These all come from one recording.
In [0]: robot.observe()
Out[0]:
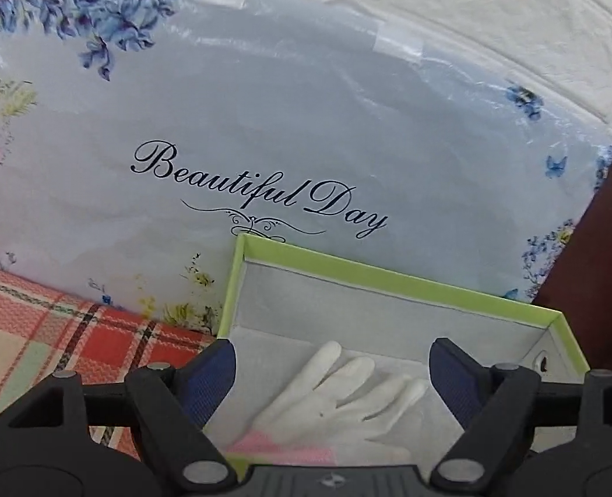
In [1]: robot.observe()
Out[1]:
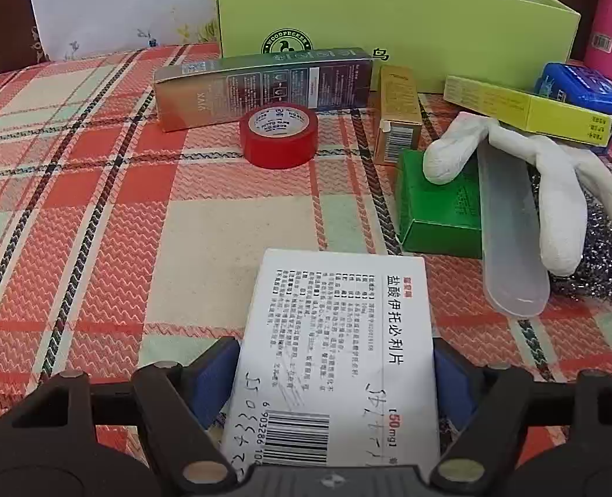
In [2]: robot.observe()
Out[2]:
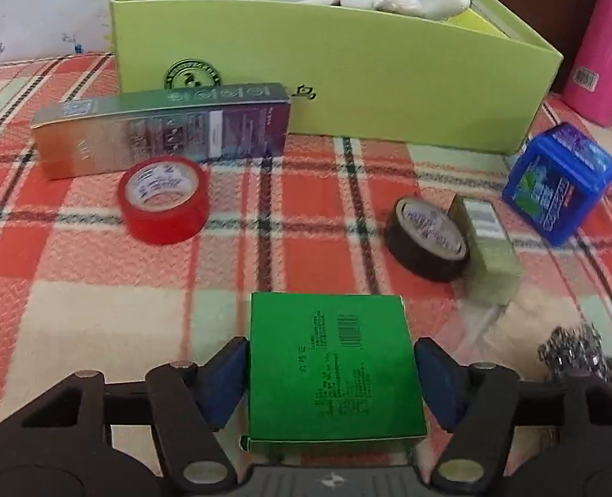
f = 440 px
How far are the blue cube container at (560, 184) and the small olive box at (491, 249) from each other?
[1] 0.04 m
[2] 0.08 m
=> [2] 0.08 m
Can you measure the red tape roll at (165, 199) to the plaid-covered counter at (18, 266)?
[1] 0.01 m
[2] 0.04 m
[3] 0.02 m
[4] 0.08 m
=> [4] 0.08 m
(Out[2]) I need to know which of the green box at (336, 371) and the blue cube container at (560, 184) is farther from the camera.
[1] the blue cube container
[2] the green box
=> [1] the blue cube container
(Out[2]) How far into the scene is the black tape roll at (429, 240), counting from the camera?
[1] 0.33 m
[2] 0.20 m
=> [2] 0.20 m
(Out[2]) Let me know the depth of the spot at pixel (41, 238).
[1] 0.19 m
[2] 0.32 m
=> [1] 0.19 m
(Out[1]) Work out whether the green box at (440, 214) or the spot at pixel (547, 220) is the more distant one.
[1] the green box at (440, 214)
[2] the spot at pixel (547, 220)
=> [1] the green box at (440, 214)
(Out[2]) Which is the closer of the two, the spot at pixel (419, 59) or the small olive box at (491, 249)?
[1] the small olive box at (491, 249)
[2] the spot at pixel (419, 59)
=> [1] the small olive box at (491, 249)
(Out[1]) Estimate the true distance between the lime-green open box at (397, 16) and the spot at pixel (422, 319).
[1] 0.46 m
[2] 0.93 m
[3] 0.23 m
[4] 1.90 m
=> [3] 0.23 m
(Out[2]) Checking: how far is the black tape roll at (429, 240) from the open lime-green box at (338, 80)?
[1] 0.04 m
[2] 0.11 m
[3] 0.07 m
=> [2] 0.11 m
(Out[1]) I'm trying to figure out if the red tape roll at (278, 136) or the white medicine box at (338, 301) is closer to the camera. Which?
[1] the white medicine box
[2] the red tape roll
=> [1] the white medicine box
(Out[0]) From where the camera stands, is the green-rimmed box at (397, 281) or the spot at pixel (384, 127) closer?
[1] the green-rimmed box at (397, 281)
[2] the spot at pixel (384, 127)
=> [2] the spot at pixel (384, 127)
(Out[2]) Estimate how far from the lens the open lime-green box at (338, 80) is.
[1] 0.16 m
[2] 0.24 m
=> [2] 0.24 m
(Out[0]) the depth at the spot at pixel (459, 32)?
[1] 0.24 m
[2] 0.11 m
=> [1] 0.24 m
